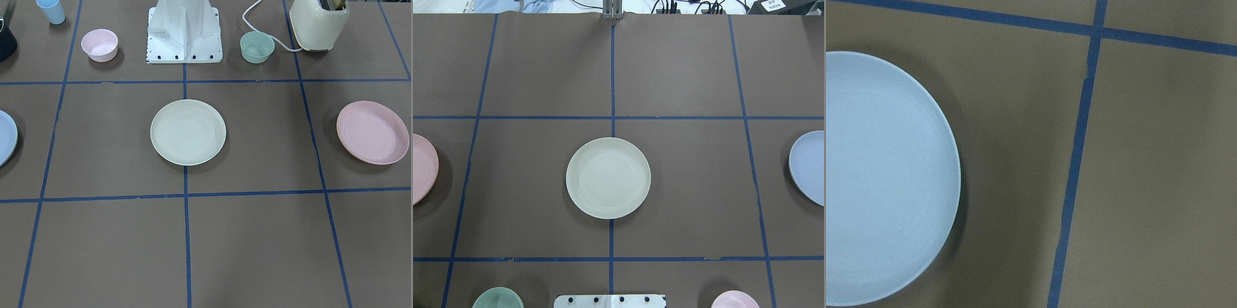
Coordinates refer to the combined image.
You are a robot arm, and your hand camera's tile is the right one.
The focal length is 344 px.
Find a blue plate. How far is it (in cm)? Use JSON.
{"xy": [878, 175], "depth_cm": 33.1}
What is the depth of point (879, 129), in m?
0.329
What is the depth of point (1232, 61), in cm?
31.4
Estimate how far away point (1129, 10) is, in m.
0.320
